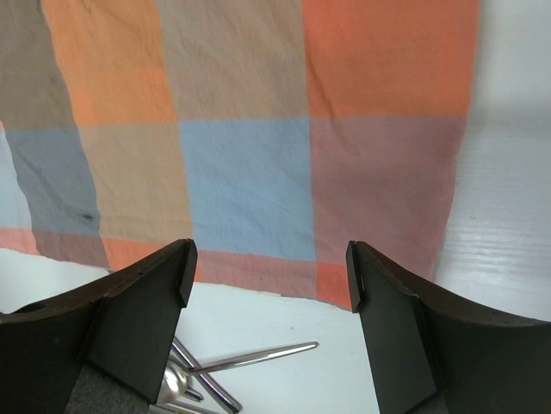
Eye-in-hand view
3D distance between the point at (x=459, y=253) and the point at (x=371, y=196)	7.0 cm
depth reading for the point at (x=371, y=196)	21.8 cm
line length the point at (x=114, y=159) to the point at (x=416, y=18)	24.6 cm
